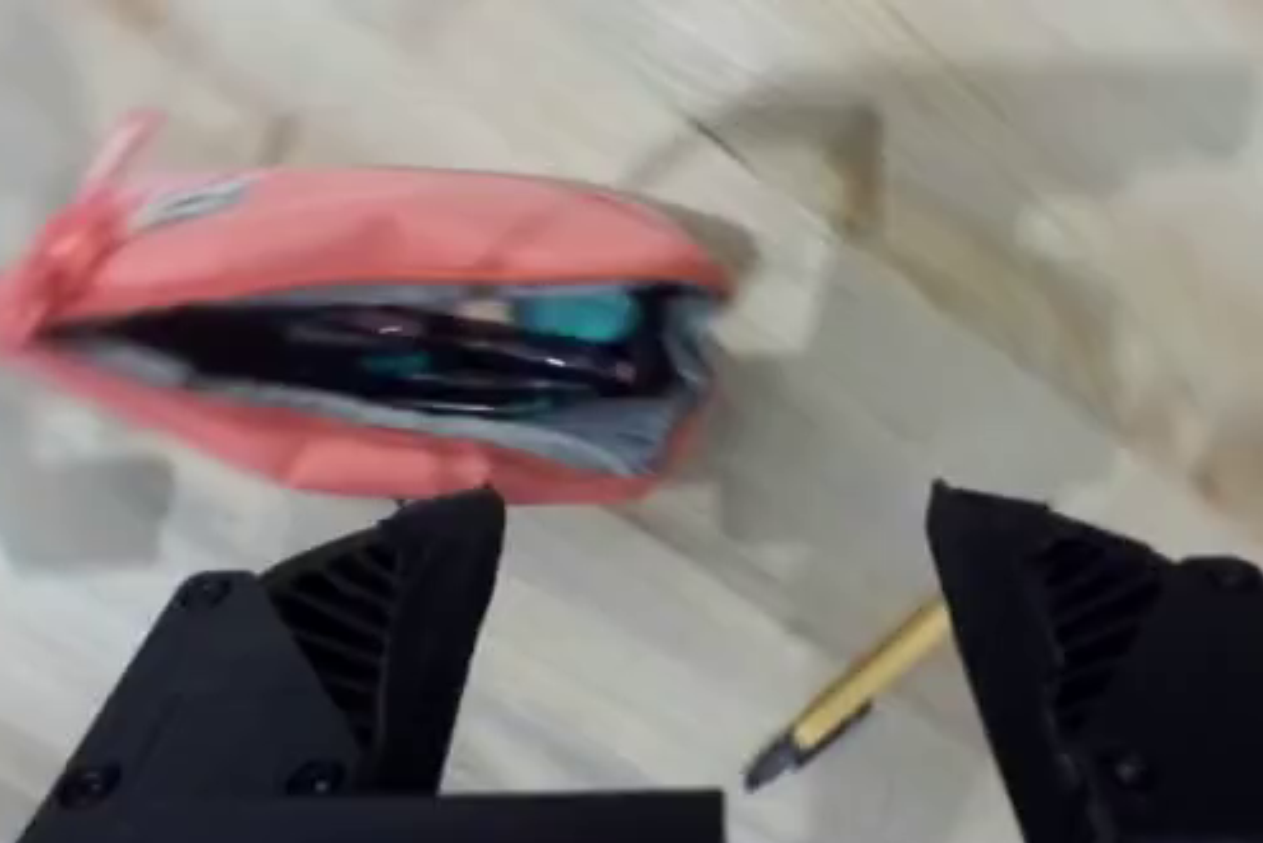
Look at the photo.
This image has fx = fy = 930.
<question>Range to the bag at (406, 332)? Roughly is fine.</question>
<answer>30 cm</answer>
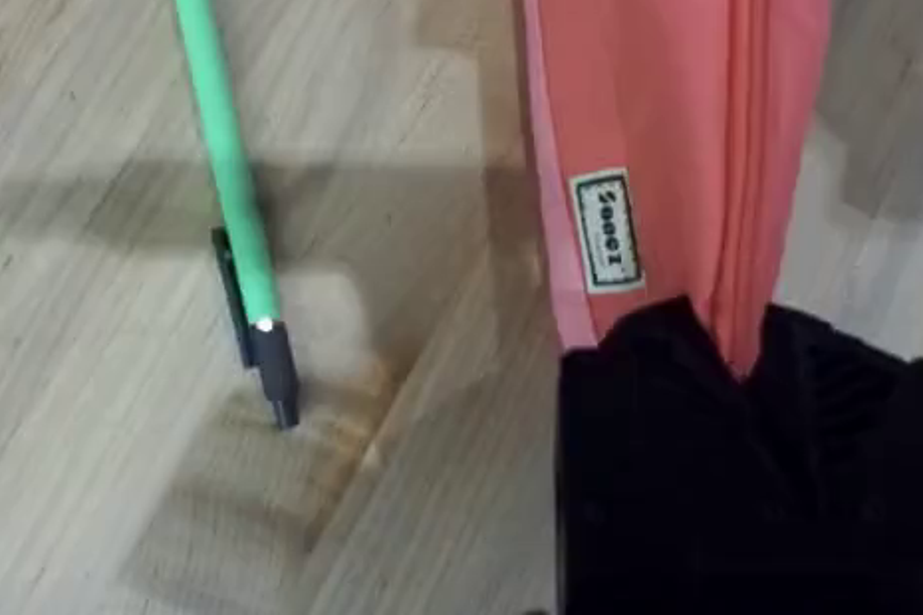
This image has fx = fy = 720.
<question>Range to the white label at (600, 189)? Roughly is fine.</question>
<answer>21 cm</answer>
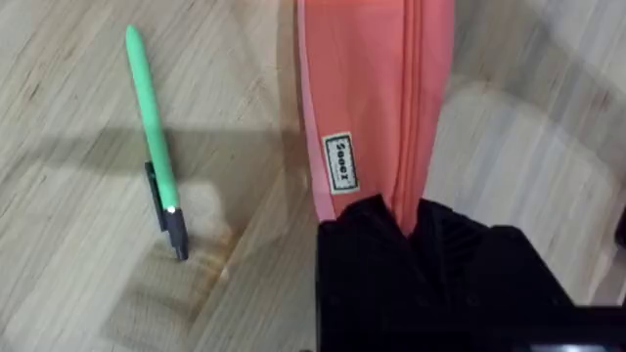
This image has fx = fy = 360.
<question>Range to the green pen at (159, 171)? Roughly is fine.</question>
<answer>22 cm</answer>
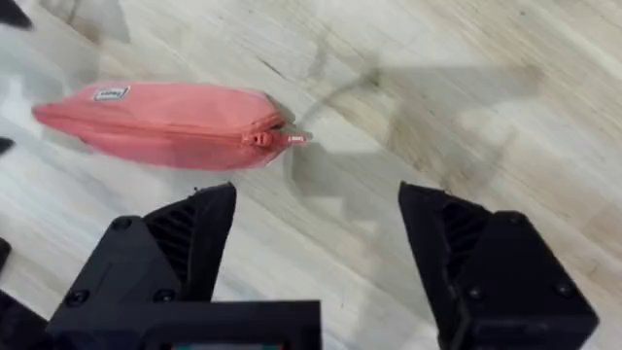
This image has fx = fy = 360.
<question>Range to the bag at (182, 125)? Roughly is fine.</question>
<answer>32 cm</answer>
